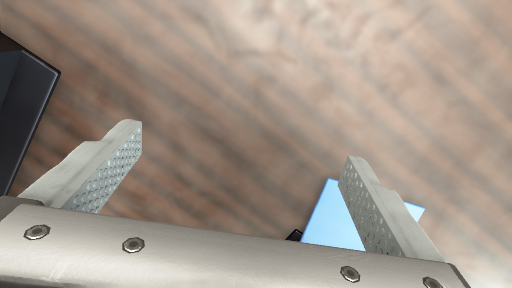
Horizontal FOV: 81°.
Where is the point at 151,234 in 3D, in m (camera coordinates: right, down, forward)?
(-0.025, 0.021, 0.071)

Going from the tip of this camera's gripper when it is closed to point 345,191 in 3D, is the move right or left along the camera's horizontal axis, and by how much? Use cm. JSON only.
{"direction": "right", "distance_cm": 5.4}

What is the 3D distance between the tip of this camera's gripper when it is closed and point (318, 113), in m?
0.098

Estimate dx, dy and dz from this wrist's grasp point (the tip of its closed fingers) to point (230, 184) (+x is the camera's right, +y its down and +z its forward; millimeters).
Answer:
(-17, 31, 104)

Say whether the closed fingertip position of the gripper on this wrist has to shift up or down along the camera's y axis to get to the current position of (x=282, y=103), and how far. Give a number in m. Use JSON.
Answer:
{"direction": "up", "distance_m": 0.038}

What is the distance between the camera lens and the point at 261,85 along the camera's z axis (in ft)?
0.766

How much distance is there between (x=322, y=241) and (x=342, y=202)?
0.143ft

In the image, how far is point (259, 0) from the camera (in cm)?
21.2

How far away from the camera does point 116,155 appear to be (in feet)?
0.420

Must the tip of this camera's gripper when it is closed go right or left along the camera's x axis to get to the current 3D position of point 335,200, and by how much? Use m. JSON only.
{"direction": "right", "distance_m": 0.075}

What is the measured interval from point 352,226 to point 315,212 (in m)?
0.036

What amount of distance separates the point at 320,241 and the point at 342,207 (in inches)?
1.57

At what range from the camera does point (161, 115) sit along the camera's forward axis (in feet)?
0.817

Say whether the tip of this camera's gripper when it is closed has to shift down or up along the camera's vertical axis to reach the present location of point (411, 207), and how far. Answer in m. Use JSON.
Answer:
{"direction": "down", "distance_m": 0.049}

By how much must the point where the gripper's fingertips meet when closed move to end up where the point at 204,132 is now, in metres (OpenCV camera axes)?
(-0.037, -0.015, 0.088)

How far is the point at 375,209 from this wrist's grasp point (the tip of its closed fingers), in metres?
0.072

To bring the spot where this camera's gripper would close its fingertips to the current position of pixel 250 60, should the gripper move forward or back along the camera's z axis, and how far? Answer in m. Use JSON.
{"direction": "forward", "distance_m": 0.064}

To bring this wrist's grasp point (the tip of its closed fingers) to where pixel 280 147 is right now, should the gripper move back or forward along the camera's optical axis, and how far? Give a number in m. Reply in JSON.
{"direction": "forward", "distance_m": 0.088}

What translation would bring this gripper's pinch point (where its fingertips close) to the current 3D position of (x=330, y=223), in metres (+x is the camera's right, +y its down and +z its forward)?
(0.073, 0.066, 0.104)

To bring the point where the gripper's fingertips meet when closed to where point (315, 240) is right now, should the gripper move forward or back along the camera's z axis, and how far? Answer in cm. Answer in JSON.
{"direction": "forward", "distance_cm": 11.1}
